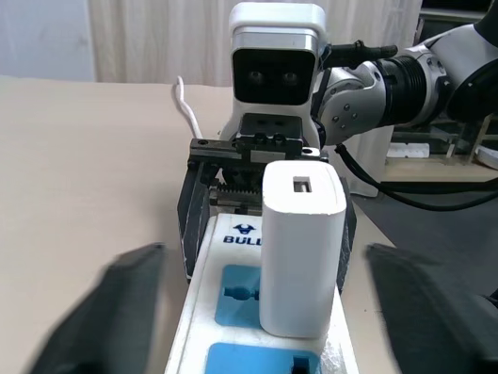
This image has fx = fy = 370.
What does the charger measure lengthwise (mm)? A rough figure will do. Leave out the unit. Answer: 58
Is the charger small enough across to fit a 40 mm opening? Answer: Yes.
